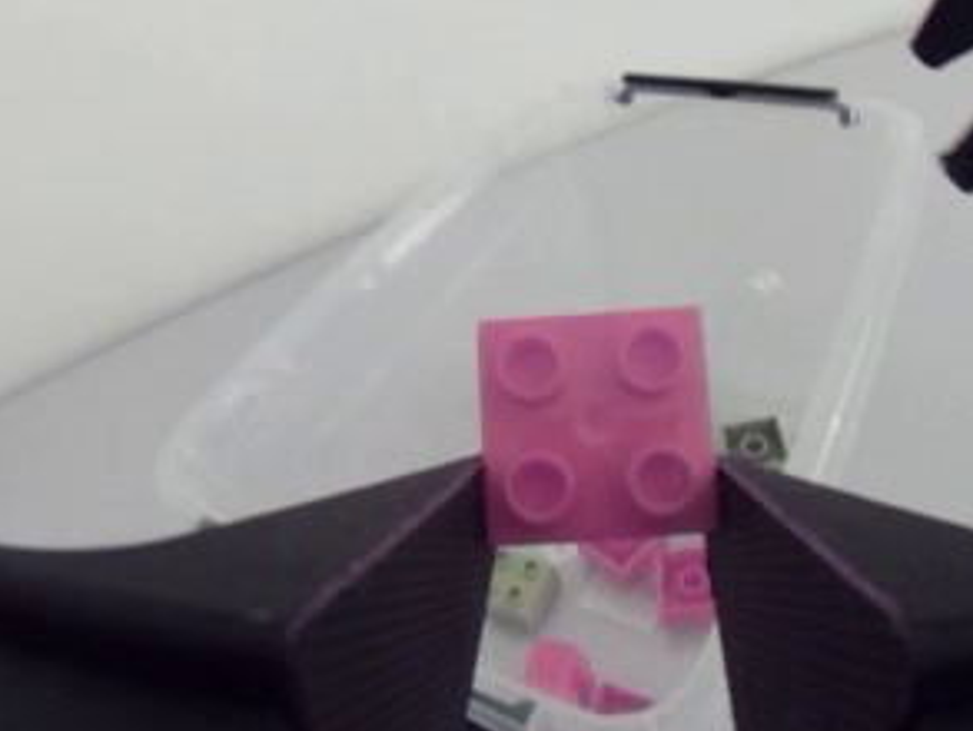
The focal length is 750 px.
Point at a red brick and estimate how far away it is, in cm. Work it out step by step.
Pixel: (602, 423)
Opposite edges: (479, 435), (711, 420)
Size in pixels = sqrt((711 - 479)^2 + (435 - 420)^2) = 232 px
Real size ≈ 3.2 cm
Distance = focal length * real size / size in pixels = 750 * 3.2 / 232 = 10.3 cm
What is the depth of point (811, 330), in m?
0.457
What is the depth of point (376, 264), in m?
0.300
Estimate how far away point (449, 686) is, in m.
0.078
